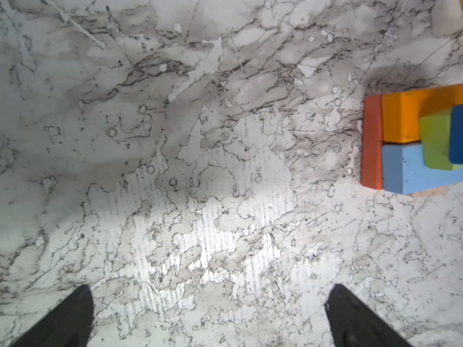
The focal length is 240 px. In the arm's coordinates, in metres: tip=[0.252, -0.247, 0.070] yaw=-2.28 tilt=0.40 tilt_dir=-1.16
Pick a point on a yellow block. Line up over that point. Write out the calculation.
Yellow block: at (407, 105)
Where the gripper would land: (187, 234)
Gap right in the image ≈ 0.129 m
Gap up in the image ≈ 0.077 m
Image right, in the arm's axes = (cos(yaw), sin(yaw)) = (cos(-2.28), sin(-2.28)) = (-0.651, -0.759)
Image up, in the arm's axes = (-sin(yaw), cos(yaw)) = (0.759, -0.651)
Move = gap right × image right + gap up × image up = 0.129 × (-0.651, -0.759) + 0.077 × (0.759, -0.651) = (-0.026, -0.148) m
New position = tip + move = (0.252, -0.247) + (-0.026, -0.148) = (0.226, -0.395) m
Length of the move = √((-0.026)² + (-0.148)²) = 0.150 m
Lined up before the move (within 0.02 m)? 0.150 ≥ 0.02, so no
